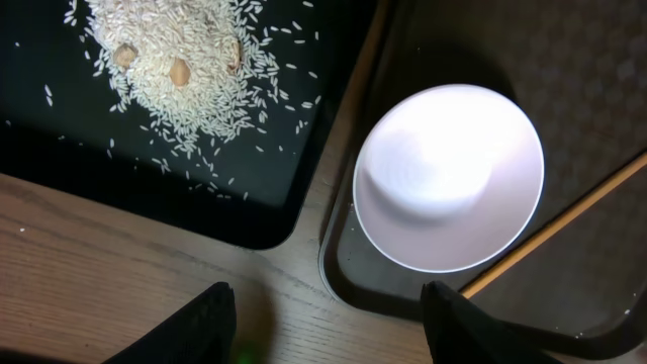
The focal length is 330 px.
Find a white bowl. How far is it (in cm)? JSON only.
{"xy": [448, 181], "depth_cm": 24.4}
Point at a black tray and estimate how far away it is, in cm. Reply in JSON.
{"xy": [66, 163], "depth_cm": 23.3}
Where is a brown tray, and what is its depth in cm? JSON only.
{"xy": [556, 52], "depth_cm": 22.8}
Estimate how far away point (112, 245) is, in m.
0.254
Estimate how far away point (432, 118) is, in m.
0.223
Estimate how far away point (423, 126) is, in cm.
22.7
